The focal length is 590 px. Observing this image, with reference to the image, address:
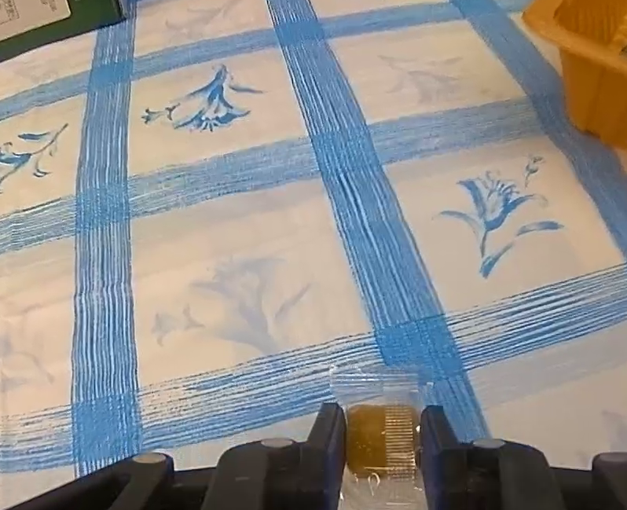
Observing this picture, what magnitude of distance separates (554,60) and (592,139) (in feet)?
0.221

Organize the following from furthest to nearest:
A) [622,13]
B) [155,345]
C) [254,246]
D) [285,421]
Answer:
[622,13] > [254,246] > [155,345] > [285,421]

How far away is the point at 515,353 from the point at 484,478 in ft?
0.405

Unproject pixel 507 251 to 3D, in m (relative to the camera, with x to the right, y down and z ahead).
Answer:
(0.081, -0.002, 0.235)

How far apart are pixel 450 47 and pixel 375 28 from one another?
0.048 m

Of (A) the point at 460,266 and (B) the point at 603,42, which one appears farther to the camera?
(B) the point at 603,42

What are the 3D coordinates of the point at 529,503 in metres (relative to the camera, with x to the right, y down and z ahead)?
(0.031, 0.036, 0.076)

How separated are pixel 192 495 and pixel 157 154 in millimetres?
222

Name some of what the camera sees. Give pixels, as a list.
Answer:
- clear-wrapped amber candy [382, 445]

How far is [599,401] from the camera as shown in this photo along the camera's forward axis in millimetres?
192

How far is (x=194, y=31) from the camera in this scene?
35.6cm

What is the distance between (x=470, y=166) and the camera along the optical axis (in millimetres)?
264

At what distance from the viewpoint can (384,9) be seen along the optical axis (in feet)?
1.156

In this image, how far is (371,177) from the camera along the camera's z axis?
265mm

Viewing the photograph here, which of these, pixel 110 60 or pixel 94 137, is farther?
pixel 110 60

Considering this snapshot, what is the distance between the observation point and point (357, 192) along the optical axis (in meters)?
0.260

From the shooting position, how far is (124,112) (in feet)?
1.015

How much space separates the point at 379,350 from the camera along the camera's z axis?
0.703 feet
